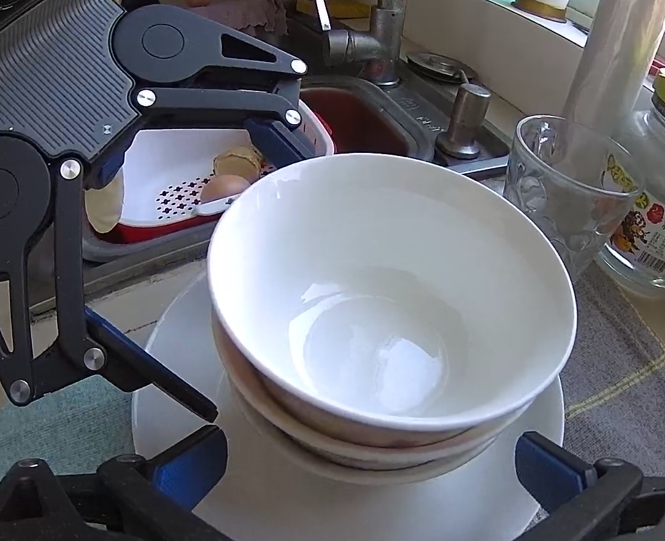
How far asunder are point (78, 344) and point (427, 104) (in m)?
0.439

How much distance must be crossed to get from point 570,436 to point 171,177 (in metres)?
0.445

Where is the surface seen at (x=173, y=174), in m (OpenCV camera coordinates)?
(-0.174, -0.107, 0.475)

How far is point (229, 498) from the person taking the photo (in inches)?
6.61

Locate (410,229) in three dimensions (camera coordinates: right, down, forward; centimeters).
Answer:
(2.5, -1.3, 14.6)

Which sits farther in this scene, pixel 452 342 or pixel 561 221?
pixel 561 221

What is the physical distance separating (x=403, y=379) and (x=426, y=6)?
594 mm

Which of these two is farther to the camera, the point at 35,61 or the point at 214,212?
the point at 214,212

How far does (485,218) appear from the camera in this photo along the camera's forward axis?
0.445ft

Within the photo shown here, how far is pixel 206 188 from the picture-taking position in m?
0.424

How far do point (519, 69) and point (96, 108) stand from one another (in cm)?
45.9

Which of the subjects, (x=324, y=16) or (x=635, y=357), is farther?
(x=324, y=16)

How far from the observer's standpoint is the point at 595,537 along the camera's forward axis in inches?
2.20

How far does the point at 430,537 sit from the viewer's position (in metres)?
0.158

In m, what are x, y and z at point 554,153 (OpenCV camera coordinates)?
(0.140, -0.079, 0.263)

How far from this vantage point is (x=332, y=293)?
0.487ft

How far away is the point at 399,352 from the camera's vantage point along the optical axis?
0.445 ft

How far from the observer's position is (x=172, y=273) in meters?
0.286

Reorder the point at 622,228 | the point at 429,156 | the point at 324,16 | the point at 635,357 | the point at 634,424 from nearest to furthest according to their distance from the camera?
the point at 634,424, the point at 635,357, the point at 622,228, the point at 429,156, the point at 324,16

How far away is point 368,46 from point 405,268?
398 mm

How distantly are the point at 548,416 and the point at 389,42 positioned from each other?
1.411 feet

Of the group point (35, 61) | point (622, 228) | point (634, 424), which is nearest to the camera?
point (35, 61)

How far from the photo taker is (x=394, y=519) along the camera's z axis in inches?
6.46
